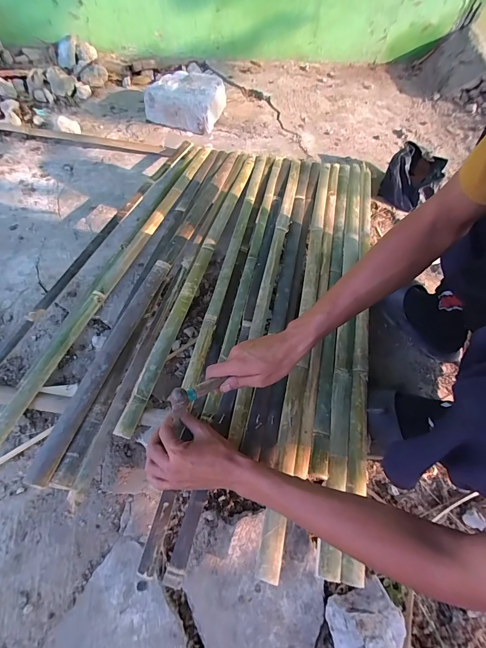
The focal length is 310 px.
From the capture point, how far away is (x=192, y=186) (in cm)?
87.5

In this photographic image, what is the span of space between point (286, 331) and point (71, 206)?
77.0 centimetres

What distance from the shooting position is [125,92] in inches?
46.85

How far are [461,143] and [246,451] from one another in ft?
4.470

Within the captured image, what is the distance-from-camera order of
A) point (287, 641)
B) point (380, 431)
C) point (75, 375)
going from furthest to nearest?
point (75, 375) → point (380, 431) → point (287, 641)

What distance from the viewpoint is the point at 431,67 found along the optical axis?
1297 mm

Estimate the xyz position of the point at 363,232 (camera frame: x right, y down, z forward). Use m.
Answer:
(0.317, -0.241, 0.806)

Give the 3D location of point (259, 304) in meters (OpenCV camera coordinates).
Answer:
(0.036, -0.042, 0.649)

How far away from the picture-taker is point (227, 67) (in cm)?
126.7

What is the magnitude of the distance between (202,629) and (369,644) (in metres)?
0.230

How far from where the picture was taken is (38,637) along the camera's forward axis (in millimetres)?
445

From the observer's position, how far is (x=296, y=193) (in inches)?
34.57

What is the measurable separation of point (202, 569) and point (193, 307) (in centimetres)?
48.9

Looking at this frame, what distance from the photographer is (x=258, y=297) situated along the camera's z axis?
2.160ft

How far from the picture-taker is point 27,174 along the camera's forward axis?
0.956 m

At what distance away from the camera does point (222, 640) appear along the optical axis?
433 mm

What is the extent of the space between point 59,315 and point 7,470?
0.314 m

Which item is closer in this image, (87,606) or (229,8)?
(87,606)

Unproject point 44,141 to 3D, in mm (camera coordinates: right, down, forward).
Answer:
(-664, -608, 1025)

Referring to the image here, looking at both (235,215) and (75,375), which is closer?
(75,375)

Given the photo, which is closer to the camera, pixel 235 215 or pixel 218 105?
pixel 235 215

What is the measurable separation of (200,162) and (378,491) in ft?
3.170

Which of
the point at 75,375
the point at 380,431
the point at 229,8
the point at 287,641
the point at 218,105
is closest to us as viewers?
the point at 287,641
